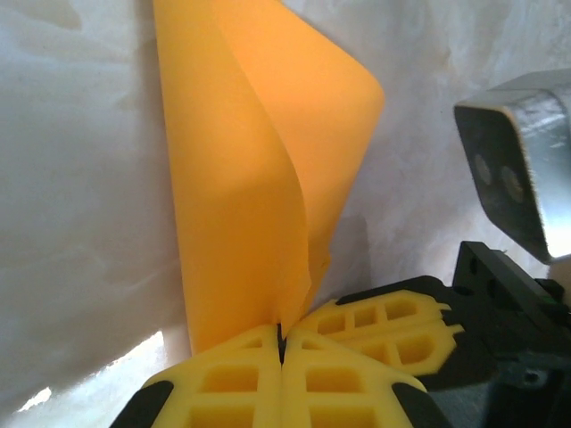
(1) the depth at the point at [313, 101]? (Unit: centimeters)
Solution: The point at [313, 101] sits about 10.8 centimeters away.
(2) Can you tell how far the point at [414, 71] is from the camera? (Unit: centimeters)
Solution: Estimated at 14.8 centimeters.
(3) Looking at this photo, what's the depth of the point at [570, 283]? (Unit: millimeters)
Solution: It's about 110 millimeters away.
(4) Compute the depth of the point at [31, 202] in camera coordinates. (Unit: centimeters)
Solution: Estimated at 7.6 centimeters.
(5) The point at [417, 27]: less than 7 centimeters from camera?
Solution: Nope
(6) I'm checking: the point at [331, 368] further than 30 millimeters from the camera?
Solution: Yep
